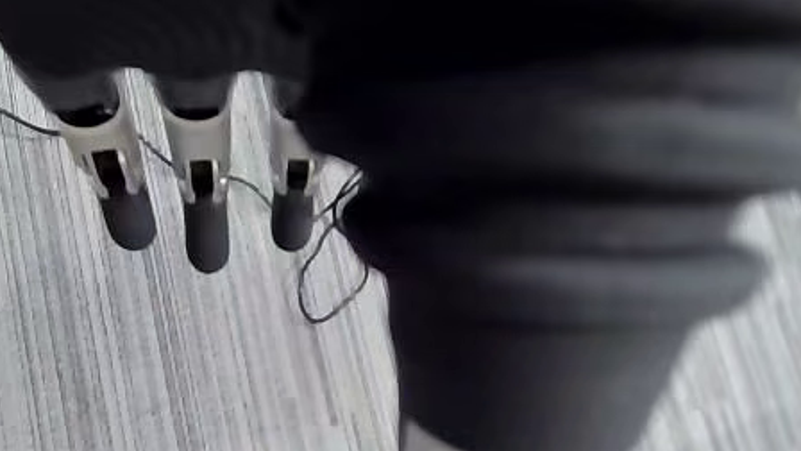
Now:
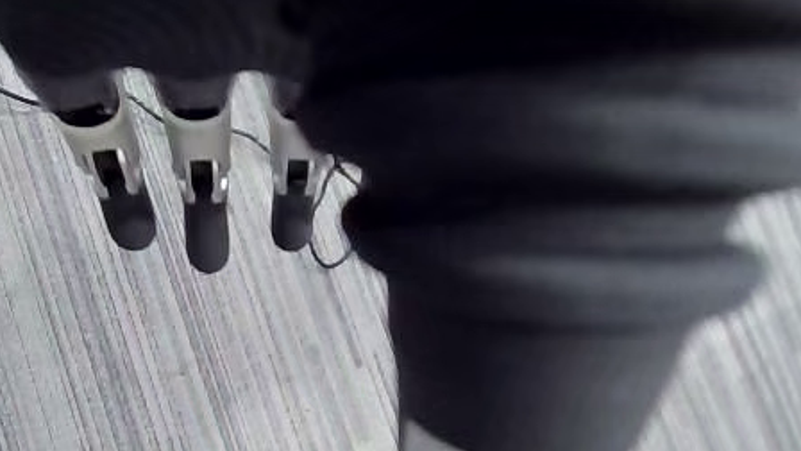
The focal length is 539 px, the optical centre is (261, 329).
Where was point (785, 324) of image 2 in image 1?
[767, 428]
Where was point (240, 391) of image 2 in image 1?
[210, 436]
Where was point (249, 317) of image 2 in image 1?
[228, 362]
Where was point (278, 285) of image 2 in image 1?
[262, 335]
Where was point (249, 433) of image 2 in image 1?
out of view
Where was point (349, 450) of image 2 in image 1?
out of view
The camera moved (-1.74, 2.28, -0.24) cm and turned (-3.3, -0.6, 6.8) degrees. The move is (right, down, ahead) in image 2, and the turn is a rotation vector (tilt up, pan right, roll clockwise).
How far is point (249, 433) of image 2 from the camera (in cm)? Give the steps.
In image 1: out of view, so can't triangulate
Estimated depth: about 66.9 cm
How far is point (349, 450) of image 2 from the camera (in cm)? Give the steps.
In image 1: out of view, so can't triangulate
Estimated depth: about 72.6 cm
